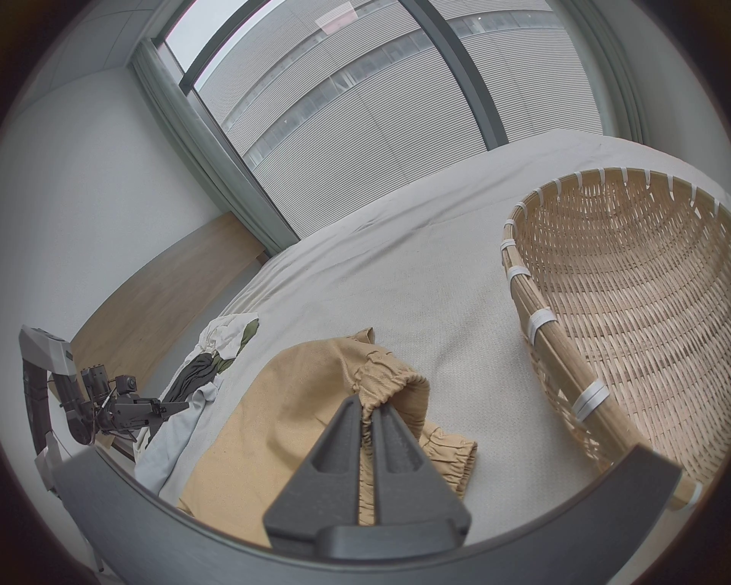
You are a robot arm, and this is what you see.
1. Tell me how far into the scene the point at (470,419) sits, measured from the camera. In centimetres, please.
Roughly 11.3 centimetres from the viewpoint.
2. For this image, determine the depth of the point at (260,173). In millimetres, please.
Maybe 1116 millimetres.
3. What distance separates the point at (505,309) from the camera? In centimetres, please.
Somewhere near 16.0 centimetres.
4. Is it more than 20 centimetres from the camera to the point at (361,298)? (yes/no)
Yes.
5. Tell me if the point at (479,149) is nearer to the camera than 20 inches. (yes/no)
No.
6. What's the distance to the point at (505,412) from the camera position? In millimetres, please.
The camera is 101 millimetres from the point at (505,412).
